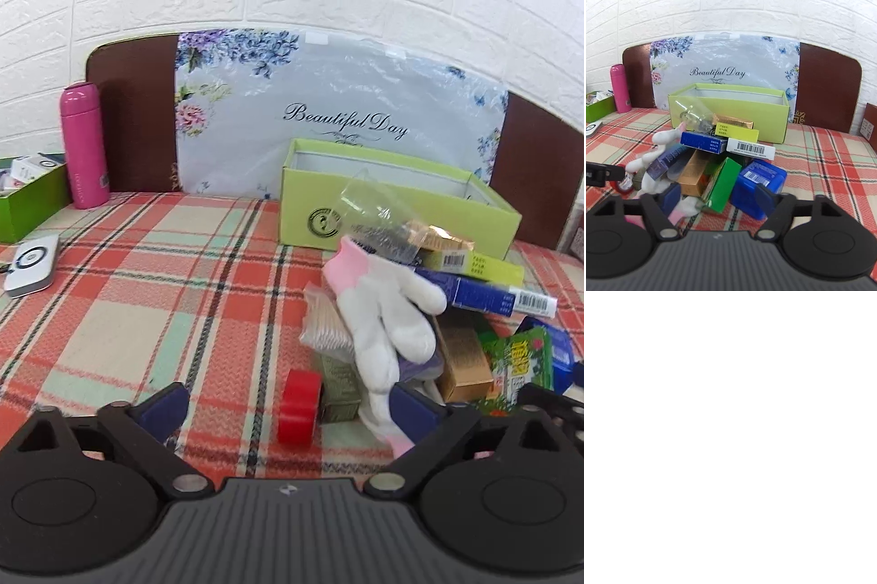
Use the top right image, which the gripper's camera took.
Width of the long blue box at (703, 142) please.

roughly 21 mm

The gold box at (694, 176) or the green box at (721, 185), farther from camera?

the gold box

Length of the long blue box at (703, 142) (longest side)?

roughly 62 mm

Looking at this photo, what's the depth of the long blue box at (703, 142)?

roughly 213 mm

